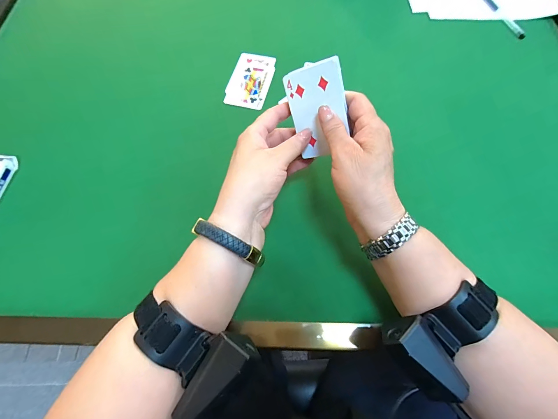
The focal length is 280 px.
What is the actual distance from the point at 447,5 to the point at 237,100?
556 millimetres

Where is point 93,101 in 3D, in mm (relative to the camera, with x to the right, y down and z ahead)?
(-315, -183, 485)

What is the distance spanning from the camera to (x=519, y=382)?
21.3 centimetres

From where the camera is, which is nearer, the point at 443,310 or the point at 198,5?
the point at 443,310

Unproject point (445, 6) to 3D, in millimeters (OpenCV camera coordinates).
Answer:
(366, -445, 623)

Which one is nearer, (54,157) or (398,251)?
(398,251)

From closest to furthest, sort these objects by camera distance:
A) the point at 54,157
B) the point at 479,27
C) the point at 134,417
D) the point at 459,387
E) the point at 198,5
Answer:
the point at 134,417
the point at 459,387
the point at 54,157
the point at 479,27
the point at 198,5

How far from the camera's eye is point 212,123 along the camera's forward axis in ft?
1.920

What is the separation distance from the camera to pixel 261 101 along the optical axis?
417mm

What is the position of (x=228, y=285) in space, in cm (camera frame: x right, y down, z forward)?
(-4.2, 6.4, 23.8)

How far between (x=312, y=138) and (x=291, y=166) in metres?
0.045

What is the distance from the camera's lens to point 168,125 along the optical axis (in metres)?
0.550

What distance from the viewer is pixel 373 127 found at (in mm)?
256

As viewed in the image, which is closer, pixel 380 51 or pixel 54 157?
pixel 54 157

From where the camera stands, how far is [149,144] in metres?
0.529

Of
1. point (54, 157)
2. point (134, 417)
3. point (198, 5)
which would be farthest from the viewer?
point (198, 5)

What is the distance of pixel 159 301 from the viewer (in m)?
0.227

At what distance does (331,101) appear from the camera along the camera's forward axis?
0.910 ft

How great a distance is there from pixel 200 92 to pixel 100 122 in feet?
0.620

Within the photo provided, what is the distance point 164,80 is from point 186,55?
65 mm

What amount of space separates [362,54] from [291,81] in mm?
265

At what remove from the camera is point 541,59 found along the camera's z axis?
17.31 inches

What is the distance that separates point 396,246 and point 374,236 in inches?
0.74
